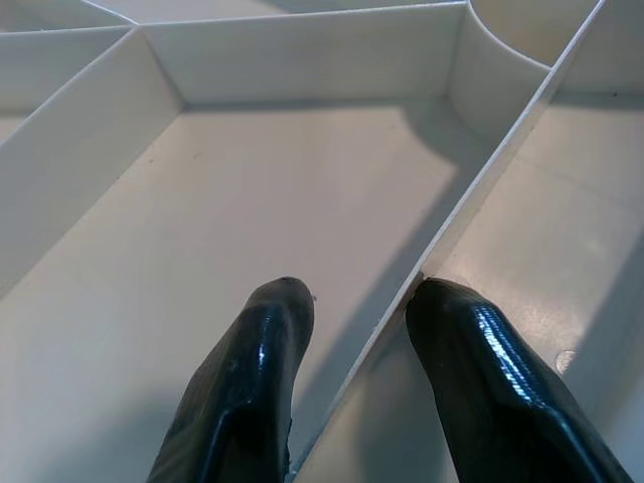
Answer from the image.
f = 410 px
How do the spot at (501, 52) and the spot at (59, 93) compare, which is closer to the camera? The spot at (501, 52)
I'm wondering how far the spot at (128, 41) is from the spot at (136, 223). 3.1 inches
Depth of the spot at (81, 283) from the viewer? 5.6 inches
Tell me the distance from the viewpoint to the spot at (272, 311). 3.0 inches
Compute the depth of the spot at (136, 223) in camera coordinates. 6.0 inches
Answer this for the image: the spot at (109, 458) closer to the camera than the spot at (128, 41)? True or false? True
